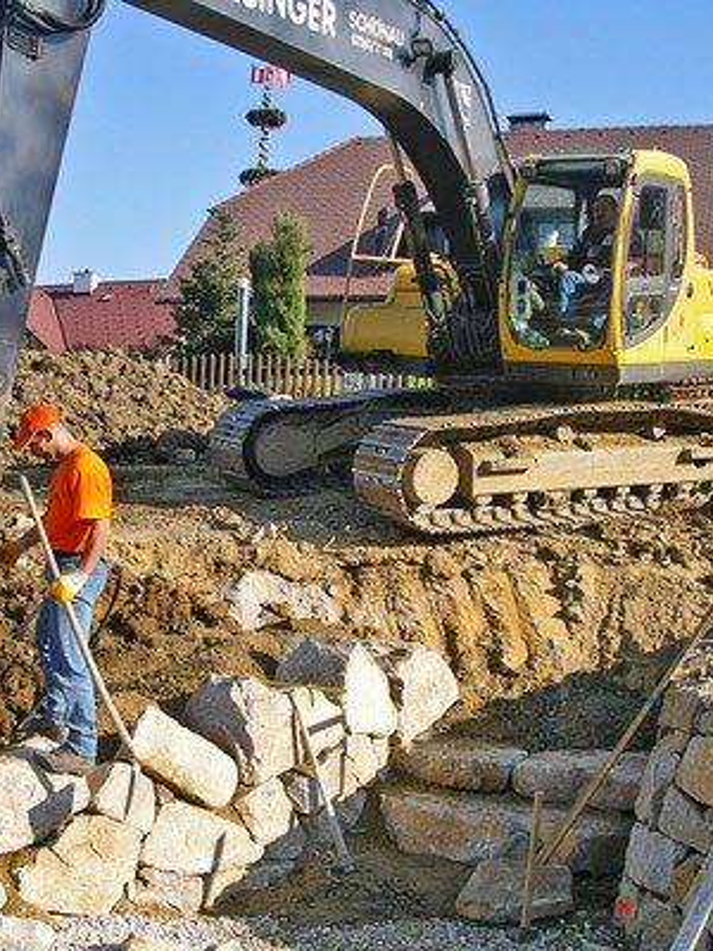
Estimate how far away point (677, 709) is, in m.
5.701
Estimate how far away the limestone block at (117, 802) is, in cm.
539.8
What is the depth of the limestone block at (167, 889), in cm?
555.5
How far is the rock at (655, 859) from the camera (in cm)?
545.7
